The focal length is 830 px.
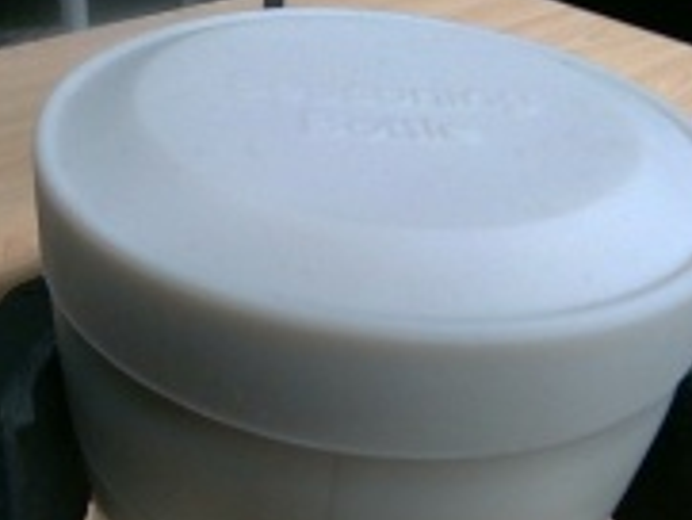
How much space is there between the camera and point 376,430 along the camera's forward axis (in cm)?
5.7

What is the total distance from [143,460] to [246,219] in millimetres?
22

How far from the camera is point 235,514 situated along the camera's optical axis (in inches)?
2.49

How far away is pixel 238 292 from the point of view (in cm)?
5.5

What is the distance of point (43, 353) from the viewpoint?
75 mm

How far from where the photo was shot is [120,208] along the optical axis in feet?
0.196

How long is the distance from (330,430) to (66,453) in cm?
3.4

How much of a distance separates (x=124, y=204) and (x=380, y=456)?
26 millimetres

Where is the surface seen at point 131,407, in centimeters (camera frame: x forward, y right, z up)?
(6.3, -1.7, -1.1)

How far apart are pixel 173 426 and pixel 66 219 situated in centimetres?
1.7

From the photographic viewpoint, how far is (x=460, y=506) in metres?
0.062

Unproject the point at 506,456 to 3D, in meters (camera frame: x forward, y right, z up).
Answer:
(0.061, 0.011, -0.014)

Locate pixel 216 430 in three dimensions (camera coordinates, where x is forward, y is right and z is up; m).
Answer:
(0.060, -0.010, -0.012)

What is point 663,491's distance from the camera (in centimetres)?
8.3

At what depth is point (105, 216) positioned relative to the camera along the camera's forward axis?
0.059 metres

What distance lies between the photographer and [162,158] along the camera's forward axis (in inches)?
2.51

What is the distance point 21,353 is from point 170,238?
0.026 m
